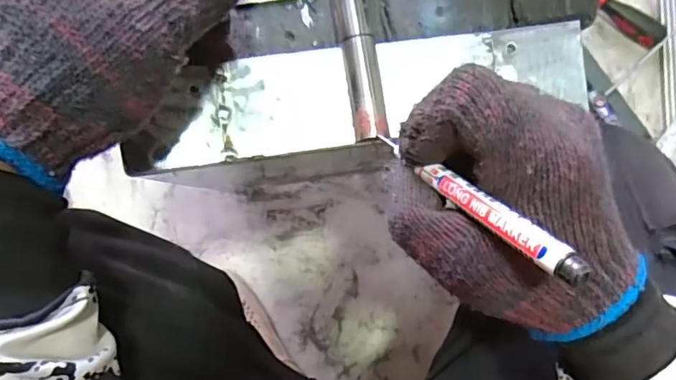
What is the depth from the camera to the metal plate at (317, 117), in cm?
28.2
